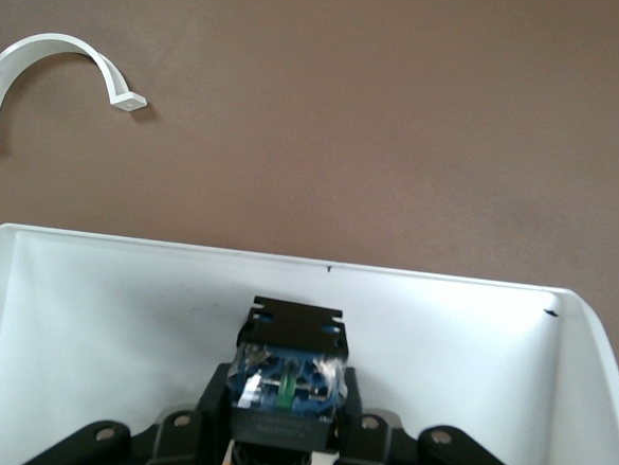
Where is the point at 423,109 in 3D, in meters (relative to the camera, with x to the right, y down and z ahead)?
(0.108, -0.116, 0.386)

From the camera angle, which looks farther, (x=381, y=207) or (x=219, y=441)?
(x=381, y=207)

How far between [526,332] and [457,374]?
3.1 centimetres

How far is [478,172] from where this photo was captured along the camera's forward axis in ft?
1.228

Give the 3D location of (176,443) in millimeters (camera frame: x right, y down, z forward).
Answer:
(-35, 56, 107)

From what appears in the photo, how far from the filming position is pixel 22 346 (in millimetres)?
204

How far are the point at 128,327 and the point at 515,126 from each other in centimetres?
35.7

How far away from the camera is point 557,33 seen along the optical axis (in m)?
0.372

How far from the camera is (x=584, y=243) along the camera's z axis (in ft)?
1.167

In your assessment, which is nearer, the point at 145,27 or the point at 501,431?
the point at 501,431

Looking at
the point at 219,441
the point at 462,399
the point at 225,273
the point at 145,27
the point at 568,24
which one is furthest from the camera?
the point at 145,27

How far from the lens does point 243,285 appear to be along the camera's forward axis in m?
0.183

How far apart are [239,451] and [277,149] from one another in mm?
312

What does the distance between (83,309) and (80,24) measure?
0.381 meters

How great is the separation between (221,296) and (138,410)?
71mm

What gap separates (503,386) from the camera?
15.6cm

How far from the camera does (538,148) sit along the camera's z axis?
1.205 feet

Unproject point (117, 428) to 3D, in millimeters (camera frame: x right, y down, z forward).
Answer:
(-53, 55, 113)

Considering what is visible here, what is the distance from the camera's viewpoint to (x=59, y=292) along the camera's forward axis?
20.5 cm

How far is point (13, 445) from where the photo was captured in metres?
0.198

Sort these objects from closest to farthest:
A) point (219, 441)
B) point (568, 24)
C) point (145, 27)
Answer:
point (219, 441) < point (568, 24) < point (145, 27)

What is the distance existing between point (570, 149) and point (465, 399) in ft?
0.996

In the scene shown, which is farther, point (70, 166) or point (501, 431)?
point (70, 166)
